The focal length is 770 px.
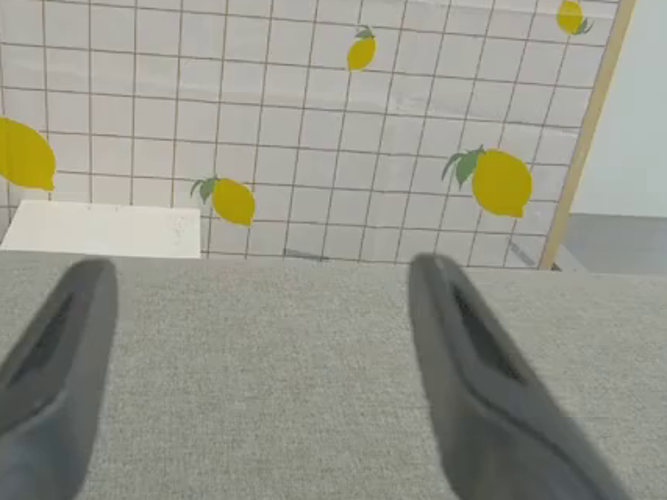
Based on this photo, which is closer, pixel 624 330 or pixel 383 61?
pixel 624 330

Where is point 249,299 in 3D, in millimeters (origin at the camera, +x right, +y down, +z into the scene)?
(-44, 25, 393)

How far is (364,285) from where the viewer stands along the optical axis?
1.400 feet

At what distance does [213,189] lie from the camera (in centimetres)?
92.0

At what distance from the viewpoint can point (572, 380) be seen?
0.360 m

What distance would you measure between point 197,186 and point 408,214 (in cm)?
26.9

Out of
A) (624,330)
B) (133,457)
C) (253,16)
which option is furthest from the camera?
(253,16)

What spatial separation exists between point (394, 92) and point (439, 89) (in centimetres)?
5.3

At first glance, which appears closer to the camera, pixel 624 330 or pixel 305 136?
pixel 624 330

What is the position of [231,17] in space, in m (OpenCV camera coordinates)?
(-0.111, -0.256, 0.819)

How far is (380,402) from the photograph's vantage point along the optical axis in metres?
0.327

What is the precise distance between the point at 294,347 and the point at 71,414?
0.273m

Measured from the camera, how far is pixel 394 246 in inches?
39.36

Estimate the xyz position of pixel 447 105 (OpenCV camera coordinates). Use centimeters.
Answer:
(13.1, -17.2, 91.5)

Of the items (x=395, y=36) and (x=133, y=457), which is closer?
(x=133, y=457)

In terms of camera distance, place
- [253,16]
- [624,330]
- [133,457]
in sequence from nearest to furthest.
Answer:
1. [133,457]
2. [624,330]
3. [253,16]

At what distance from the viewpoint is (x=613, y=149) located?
1.179 metres

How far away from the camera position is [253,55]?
0.845 metres

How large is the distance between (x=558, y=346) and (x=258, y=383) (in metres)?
0.153

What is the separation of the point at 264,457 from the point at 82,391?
0.210 meters

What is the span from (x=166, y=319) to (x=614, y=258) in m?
1.045

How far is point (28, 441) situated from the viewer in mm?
77

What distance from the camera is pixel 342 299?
0.407 metres
